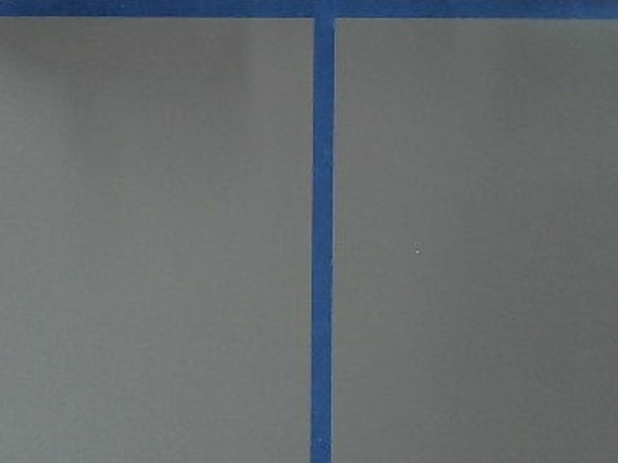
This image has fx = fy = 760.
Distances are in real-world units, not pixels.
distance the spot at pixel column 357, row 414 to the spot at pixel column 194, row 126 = 0.157 m
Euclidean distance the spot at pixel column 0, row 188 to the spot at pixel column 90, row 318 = 0.075 m
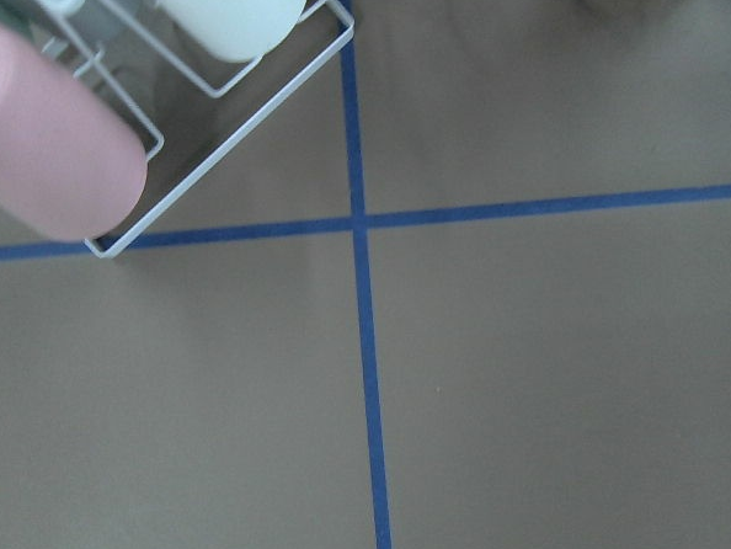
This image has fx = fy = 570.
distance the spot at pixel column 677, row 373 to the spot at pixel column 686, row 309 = 0.046 m
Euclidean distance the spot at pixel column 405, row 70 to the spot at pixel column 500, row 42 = 0.073 m
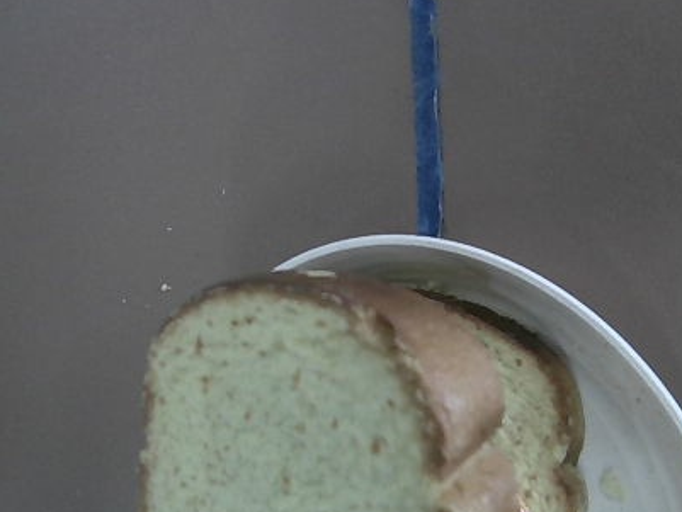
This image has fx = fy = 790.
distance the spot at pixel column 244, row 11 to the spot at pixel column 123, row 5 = 0.068 m
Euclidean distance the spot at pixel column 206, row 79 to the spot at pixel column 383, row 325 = 0.216 m
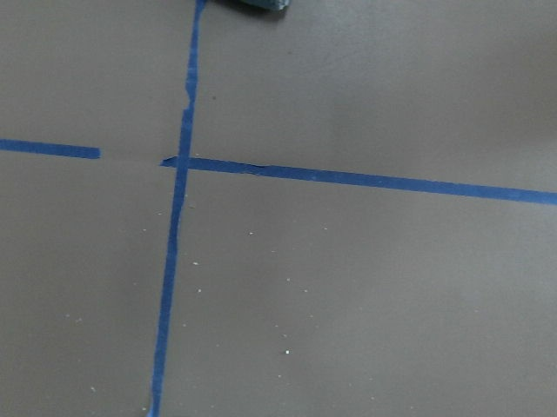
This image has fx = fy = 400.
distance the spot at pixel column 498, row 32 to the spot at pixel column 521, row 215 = 0.155 m
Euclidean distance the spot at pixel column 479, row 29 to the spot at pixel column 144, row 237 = 0.334 m
